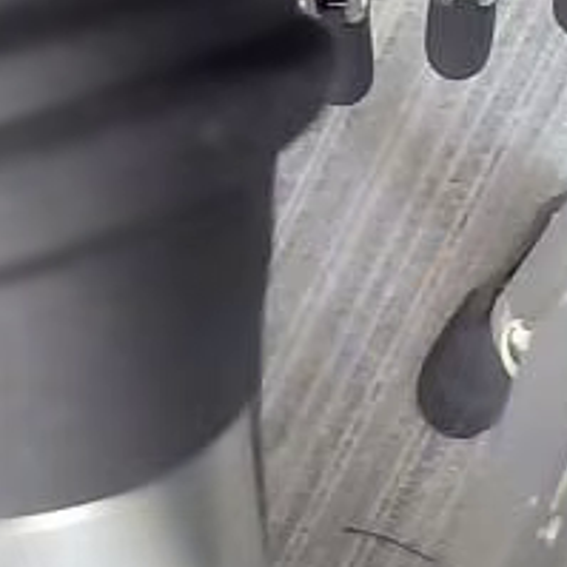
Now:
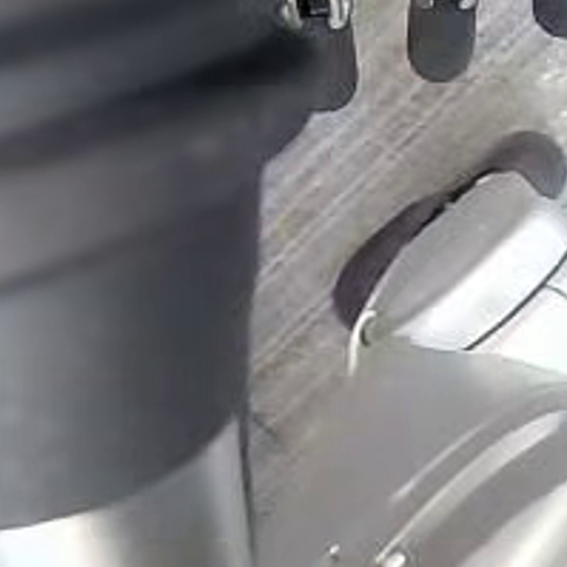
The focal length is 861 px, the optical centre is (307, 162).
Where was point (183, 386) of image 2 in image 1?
on the gripper
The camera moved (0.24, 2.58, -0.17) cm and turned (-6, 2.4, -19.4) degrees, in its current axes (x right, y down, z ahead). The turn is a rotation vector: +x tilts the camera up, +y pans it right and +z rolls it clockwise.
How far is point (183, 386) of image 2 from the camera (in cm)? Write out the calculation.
Same point in image 1: it moves with the camera, so can't triangulate
Depth ≈ 6.2 cm
